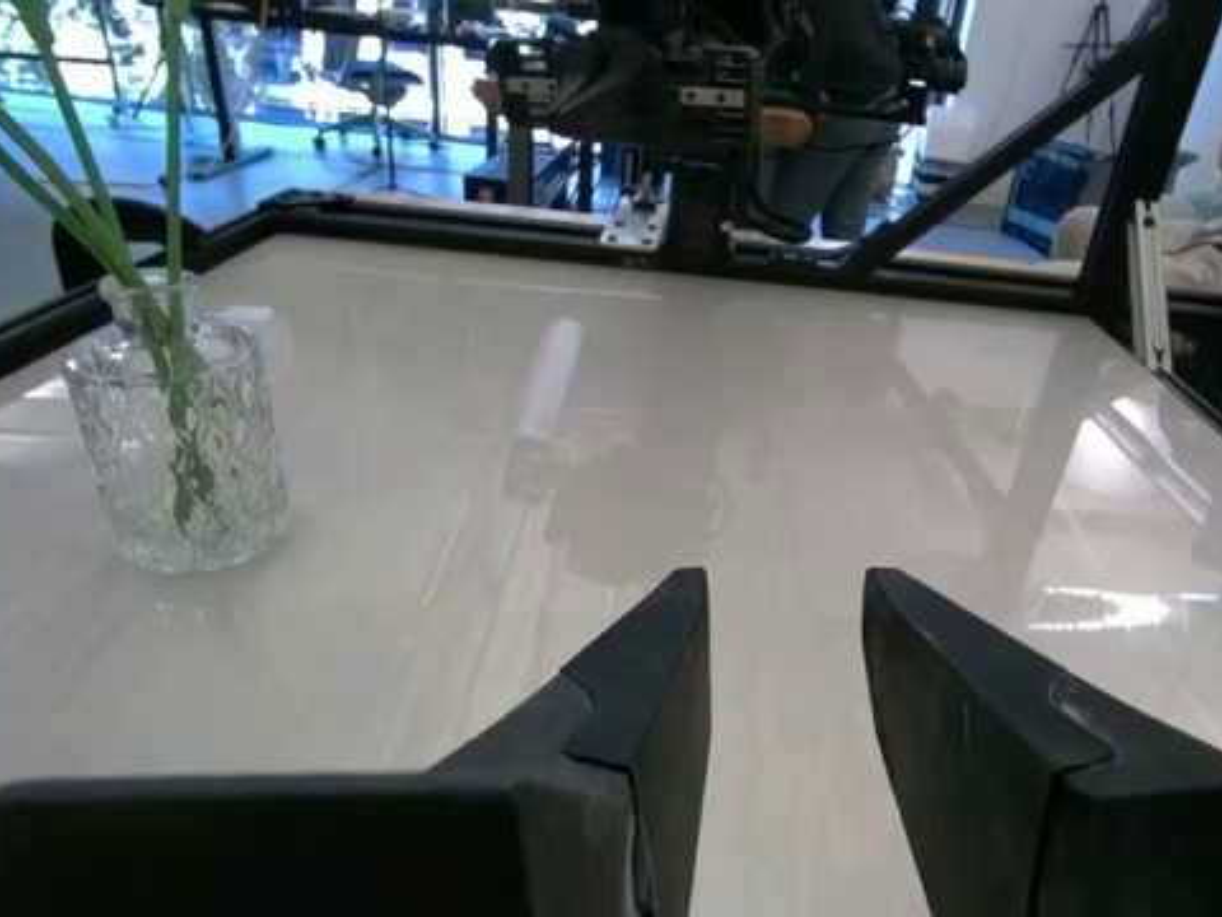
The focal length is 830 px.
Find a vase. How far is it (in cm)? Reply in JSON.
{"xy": [169, 385], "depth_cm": 30.0}
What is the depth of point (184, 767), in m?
0.250
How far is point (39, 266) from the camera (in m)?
2.868
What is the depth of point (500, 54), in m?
0.541
